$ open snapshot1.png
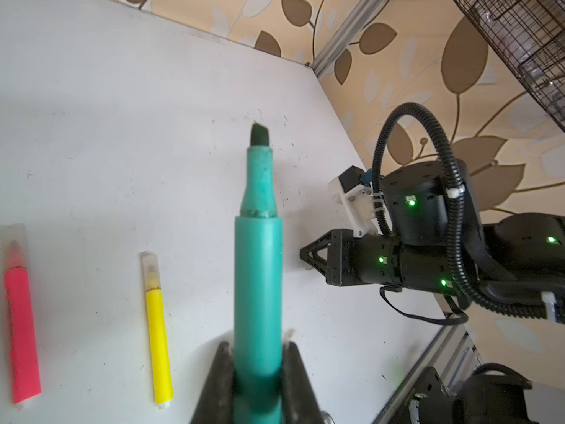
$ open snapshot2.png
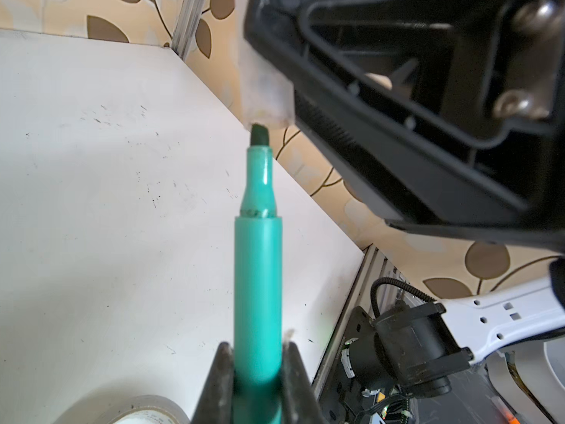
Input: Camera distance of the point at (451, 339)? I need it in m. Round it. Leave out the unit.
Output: 0.30
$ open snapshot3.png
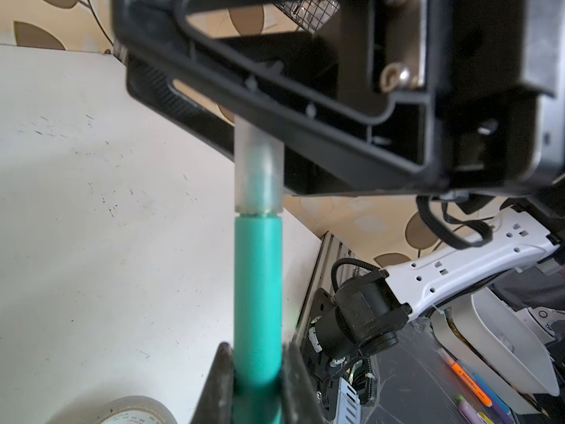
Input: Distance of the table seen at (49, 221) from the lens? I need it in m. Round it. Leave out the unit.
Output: 0.29
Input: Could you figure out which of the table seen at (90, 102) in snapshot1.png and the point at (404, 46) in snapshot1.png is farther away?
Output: point at (404, 46) in snapshot1.png
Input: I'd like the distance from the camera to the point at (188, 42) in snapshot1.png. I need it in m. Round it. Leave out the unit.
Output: 0.47
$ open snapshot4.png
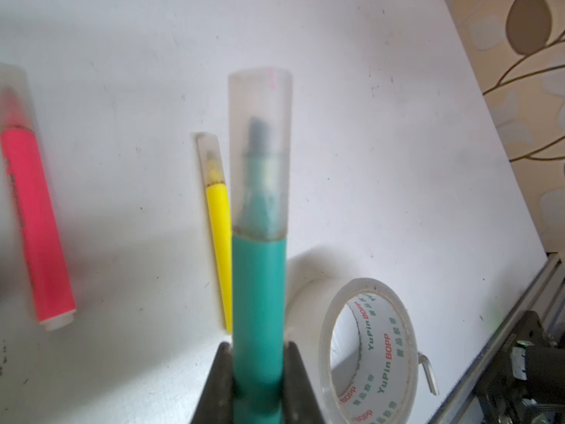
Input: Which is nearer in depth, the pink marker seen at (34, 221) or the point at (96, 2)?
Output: pink marker seen at (34, 221)
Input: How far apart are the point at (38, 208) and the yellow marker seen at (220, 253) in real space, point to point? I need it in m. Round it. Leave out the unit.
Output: 0.10
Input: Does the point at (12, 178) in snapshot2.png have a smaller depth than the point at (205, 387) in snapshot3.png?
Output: no
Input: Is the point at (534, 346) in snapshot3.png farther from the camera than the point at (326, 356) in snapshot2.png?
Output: yes
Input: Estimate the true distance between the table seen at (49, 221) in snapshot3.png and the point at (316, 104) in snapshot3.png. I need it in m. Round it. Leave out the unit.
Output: 0.37
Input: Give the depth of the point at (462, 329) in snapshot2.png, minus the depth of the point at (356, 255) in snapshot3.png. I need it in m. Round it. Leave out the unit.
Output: -0.41
